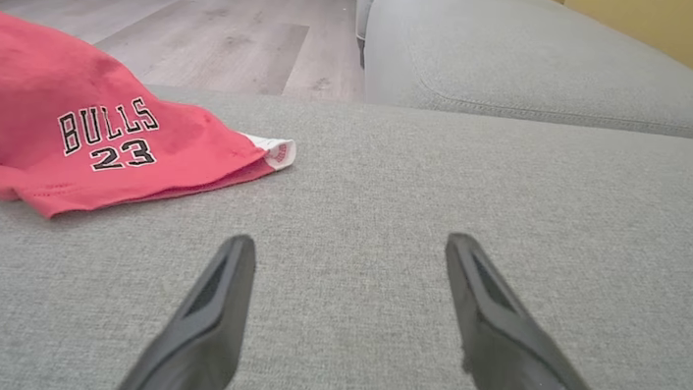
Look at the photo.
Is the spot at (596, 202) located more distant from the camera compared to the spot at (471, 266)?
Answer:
Yep.
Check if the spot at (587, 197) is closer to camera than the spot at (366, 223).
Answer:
Nope.
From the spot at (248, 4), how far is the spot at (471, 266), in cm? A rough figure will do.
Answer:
280
